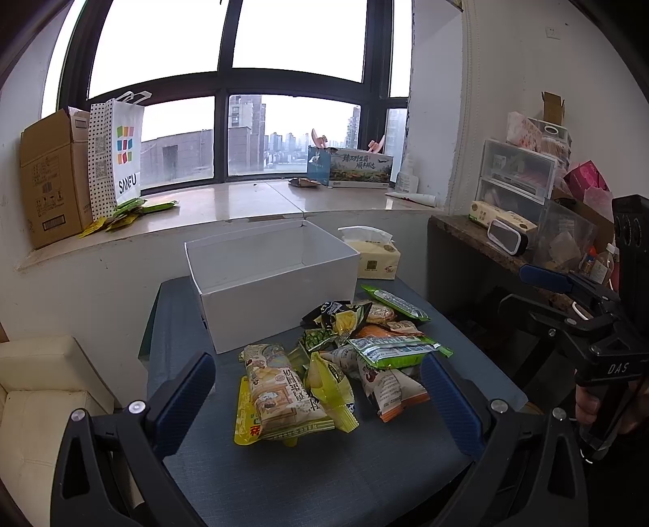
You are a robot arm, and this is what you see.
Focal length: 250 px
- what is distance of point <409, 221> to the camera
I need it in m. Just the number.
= 0.777
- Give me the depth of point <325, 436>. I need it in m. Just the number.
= 0.274
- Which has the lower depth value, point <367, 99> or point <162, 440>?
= point <162, 440>
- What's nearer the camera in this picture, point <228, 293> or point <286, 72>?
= point <228, 293>
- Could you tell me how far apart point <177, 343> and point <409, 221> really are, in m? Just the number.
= 0.746
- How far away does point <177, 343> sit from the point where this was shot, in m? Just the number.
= 0.379
